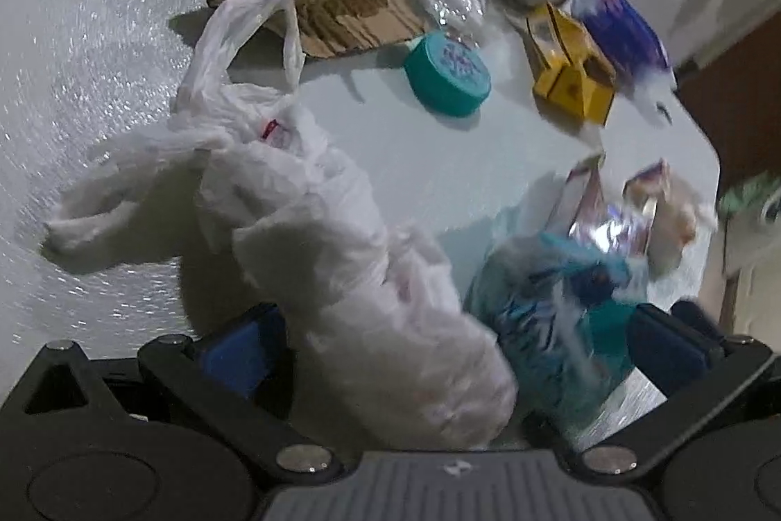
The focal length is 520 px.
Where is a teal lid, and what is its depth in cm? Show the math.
Pixel: (448, 73)
Edge pixels: (411, 49), (483, 102)
Apparent span = √((483 − 411)² + (102 − 49)²) = 89 px
Real span ≈ 4.8 cm
Depth = focal length × real span / apparent span = 520 × 4.8 / 89 = 28.0 cm
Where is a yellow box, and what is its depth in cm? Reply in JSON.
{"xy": [573, 70], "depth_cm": 33.7}
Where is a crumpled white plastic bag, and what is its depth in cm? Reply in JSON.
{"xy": [292, 209], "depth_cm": 12.9}
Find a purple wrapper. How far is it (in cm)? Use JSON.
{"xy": [621, 32], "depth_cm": 46.8}
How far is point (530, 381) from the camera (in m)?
0.189
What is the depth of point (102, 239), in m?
0.131
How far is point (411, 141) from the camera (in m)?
0.249
